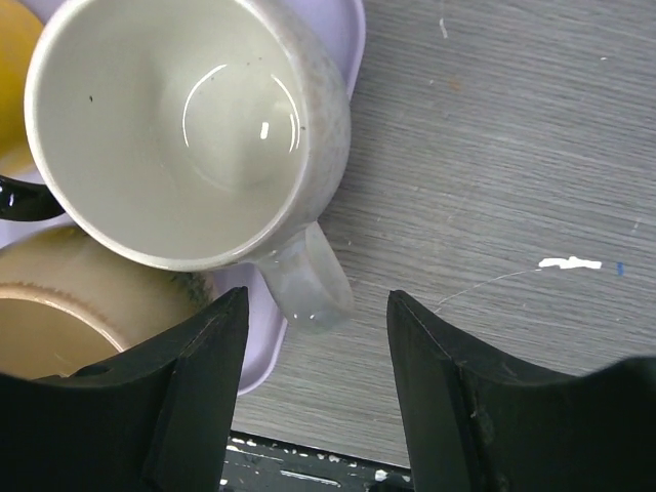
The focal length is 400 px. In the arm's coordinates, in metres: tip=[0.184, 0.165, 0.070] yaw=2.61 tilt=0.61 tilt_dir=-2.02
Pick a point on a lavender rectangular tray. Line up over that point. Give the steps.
Lavender rectangular tray: at (335, 21)
Where the gripper would land: (316, 298)
Offset right in the image ≈ 0.005 m
Offset up in the image ≈ 0.106 m
Image right, in the arm's axes = (cos(yaw), sin(yaw)) = (cos(2.61), sin(2.61)) = (-0.862, 0.507)
Image up, in the arm's axes = (-sin(yaw), cos(yaw)) = (-0.507, -0.862)
Move = offset right × image right + offset up × image up = 0.005 × (-0.862, 0.507) + 0.106 × (-0.507, -0.862) = (-0.058, -0.089) m
Goal = tip + move = (0.184, 0.165) + (-0.058, -0.089) = (0.126, 0.076) m
Distance to move = √((-0.058)² + (-0.089)²) = 0.106 m
Already lined up (within 0.02 m)? 0.106 ≥ 0.02, so no
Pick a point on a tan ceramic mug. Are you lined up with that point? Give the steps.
Tan ceramic mug: at (78, 302)
Where the gripper would land: (316, 298)
Offset right in the image ≈ -0.074 m
Offset up in the image ≈ 0.008 m
Image right, in the arm's axes = (cos(yaw), sin(yaw)) = (cos(2.61), sin(2.61)) = (-0.862, 0.507)
Image up, in the arm's axes = (-sin(yaw), cos(yaw)) = (-0.507, -0.862)
Move = offset right × image right + offset up × image up = -0.074 × (-0.862, 0.507) + 0.008 × (-0.507, -0.862) = (0.060, -0.044) m
Goal = tip + move = (0.184, 0.165) + (0.060, -0.044) = (0.244, 0.121) m
Distance to move = √(0.060² + (-0.044)²) = 0.074 m
Lined up (within 0.02 m)? 0.074 ≥ 0.02, so no
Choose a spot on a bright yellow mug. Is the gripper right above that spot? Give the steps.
Bright yellow mug: at (22, 28)
Where the gripper would land: (316, 298)
Offset right in the image ≈ -0.119 m
Offset up in the image ≈ 0.099 m
Image right, in the arm's axes = (cos(yaw), sin(yaw)) = (cos(2.61), sin(2.61)) = (-0.862, 0.507)
Image up, in the arm's axes = (-sin(yaw), cos(yaw)) = (-0.507, -0.862)
Move = offset right × image right + offset up × image up = -0.119 × (-0.862, 0.507) + 0.099 × (-0.507, -0.862) = (0.052, -0.146) m
Goal = tip + move = (0.184, 0.165) + (0.052, -0.146) = (0.236, 0.019) m
Distance to move = √(0.052² + (-0.146)²) = 0.155 m
Lined up (within 0.02 m)? 0.155 ≥ 0.02, so no
